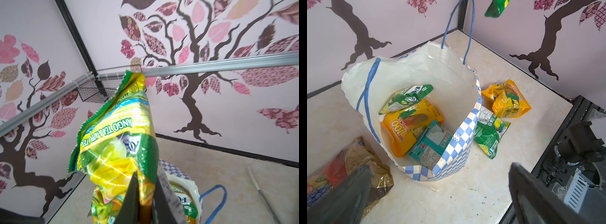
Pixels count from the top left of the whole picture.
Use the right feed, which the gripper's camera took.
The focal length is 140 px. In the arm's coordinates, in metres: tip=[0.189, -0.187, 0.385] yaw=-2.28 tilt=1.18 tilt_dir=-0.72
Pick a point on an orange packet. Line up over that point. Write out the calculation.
Orange packet: pixel (406, 128)
Going straight down, the gripper lands at: (432, 210)
Gap right in the picture: about -0.090 m
Gap up in the picture: about 0.191 m
Picture right, in the arm's axes = (cos(yaw), sin(yaw)) = (cos(-2.28), sin(-2.28)) = (-0.651, -0.759)
Picture up, in the arm's axes = (-sin(yaw), cos(yaw)) = (0.759, -0.651)
Move = gap right * picture right + gap up * picture up = -0.090 * (-0.651, -0.759) + 0.191 * (0.759, -0.651) = (0.204, -0.056) m
Goal = tip + move = (0.189, -0.187) + (0.204, -0.056) = (0.393, -0.243) m
Distance to move = sqrt(0.204^2 + (-0.056)^2) = 0.212 m
Lined up already (within 0.02 m)? 0.212 >= 0.02, so no
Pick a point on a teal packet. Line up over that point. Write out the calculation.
Teal packet: pixel (430, 144)
Going straight down, the gripper lands at: (432, 210)
Gap right in the picture: about -0.011 m
Gap up in the picture: about 0.153 m
Picture right, in the arm's axes = (cos(yaw), sin(yaw)) = (cos(-2.28), sin(-2.28)) = (-0.651, -0.759)
Picture up, in the arm's axes = (-sin(yaw), cos(yaw)) = (0.759, -0.651)
Move = gap right * picture right + gap up * picture up = -0.011 * (-0.651, -0.759) + 0.153 * (0.759, -0.651) = (0.123, -0.091) m
Goal = tip + move = (0.189, -0.187) + (0.123, -0.091) = (0.312, -0.278) m
Distance to move = sqrt(0.123^2 + (-0.091)^2) = 0.153 m
Lined up already (within 0.02 m)? 0.153 >= 0.02, so no
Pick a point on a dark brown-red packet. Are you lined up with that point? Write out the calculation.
Dark brown-red packet: pixel (337, 175)
Going straight down, the gripper lands at: (432, 210)
Gap right in the picture: about -0.239 m
Gap up in the picture: about 0.060 m
Picture right, in the arm's axes = (cos(yaw), sin(yaw)) = (cos(-2.28), sin(-2.28)) = (-0.651, -0.759)
Picture up, in the arm's axes = (-sin(yaw), cos(yaw)) = (0.759, -0.651)
Move = gap right * picture right + gap up * picture up = -0.239 * (-0.651, -0.759) + 0.060 * (0.759, -0.651) = (0.201, 0.142) m
Goal = tip + move = (0.189, -0.187) + (0.201, 0.142) = (0.390, -0.045) m
Distance to move = sqrt(0.201^2 + 0.142^2) = 0.246 m
Lined up (within 0.02 m)? 0.246 >= 0.02, so no
